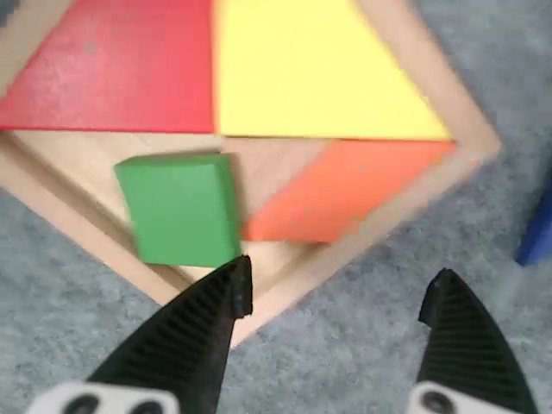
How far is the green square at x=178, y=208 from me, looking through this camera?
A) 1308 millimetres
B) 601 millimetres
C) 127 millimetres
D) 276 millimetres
C

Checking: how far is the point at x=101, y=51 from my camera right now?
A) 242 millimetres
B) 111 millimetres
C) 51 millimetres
B

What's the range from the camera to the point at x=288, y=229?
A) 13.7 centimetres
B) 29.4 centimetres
A

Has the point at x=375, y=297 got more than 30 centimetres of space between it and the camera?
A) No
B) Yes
A

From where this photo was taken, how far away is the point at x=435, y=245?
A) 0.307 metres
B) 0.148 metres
B

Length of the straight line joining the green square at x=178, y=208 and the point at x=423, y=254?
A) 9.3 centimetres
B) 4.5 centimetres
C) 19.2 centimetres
A

